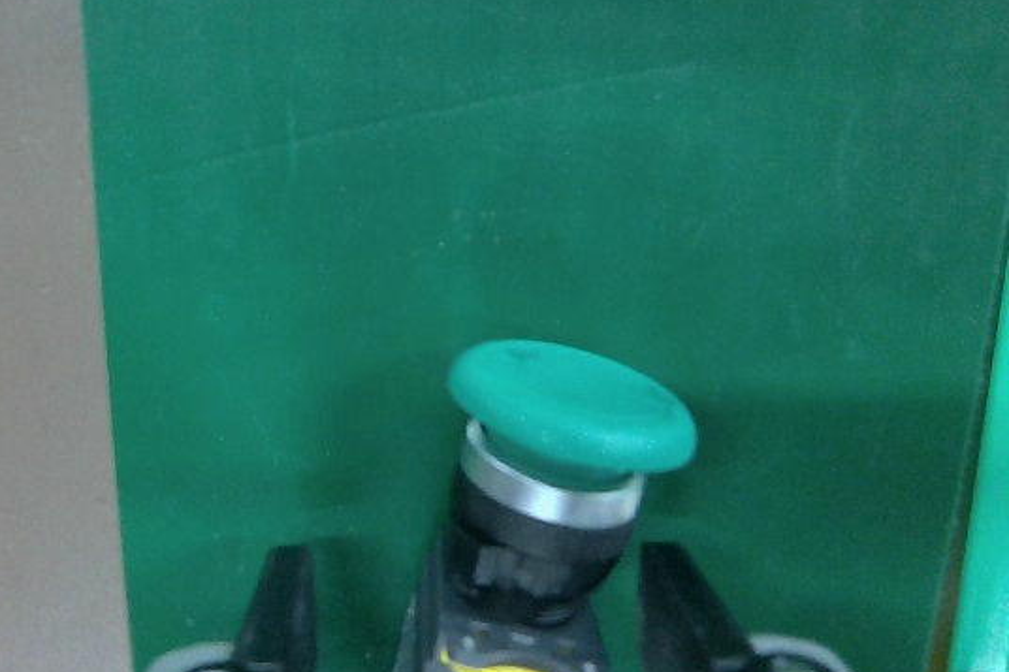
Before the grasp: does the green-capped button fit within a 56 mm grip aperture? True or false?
true
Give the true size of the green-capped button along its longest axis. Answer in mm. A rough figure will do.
40 mm
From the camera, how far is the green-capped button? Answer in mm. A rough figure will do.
135 mm
